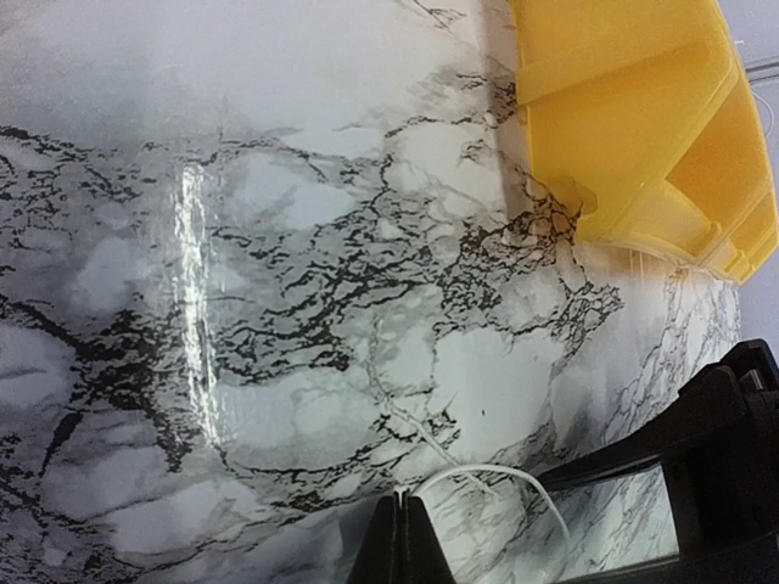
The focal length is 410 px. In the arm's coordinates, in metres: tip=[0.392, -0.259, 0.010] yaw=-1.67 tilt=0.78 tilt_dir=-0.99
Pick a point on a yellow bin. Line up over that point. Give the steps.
Yellow bin: pixel (639, 112)
Spot straight below the gripper: (390, 507)
Offset right in the picture ≈ 0.053 m
Offset up in the picture ≈ 0.104 m
Picture right, in the arm's axes = (cos(yaw), sin(yaw)) = (cos(-1.67), sin(-1.67)) = (-0.099, -0.995)
Picture up, in the arm's axes = (-sin(yaw), cos(yaw)) = (0.995, -0.099)
Move = offset right × picture right + offset up × picture up = 0.053 × (-0.099, -0.995) + 0.104 × (0.995, -0.099) = (0.098, -0.063) m
Target = tip + move = (0.392, -0.259) + (0.098, -0.063) = (0.490, -0.322) m
Distance to move = √(0.098² + (-0.063)²) = 0.117 m
Lined up to begin with (within 0.02 m)? 0.117 ≥ 0.02, so no
